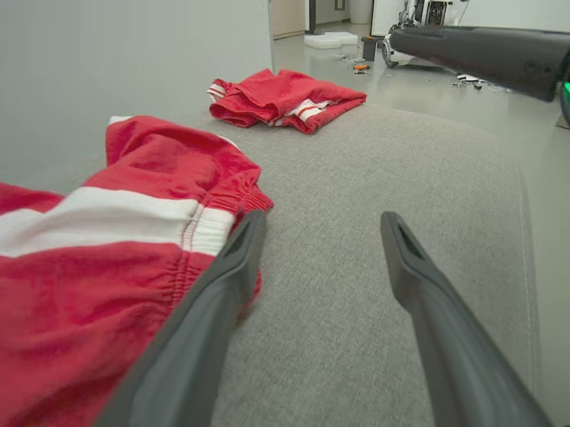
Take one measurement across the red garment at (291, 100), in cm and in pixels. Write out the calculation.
Real size ≈ 22.6 cm
Edges: (208, 92), (354, 107)
Size in pixels = √((354 - 208)² + (107 - 92)²) = 147 px
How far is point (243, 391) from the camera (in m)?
0.132
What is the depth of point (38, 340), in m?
0.082
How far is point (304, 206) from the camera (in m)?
0.242
